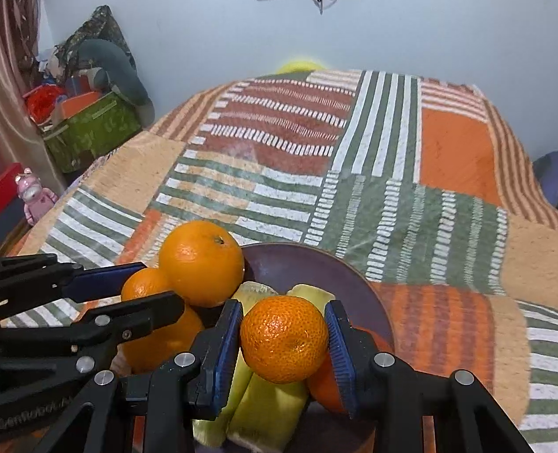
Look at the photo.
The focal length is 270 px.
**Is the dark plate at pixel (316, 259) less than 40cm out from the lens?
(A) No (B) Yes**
(B)

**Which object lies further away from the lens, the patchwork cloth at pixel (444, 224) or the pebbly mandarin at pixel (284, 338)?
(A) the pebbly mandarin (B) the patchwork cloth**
(B)

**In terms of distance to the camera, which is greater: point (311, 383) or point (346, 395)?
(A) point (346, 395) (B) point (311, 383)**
(B)

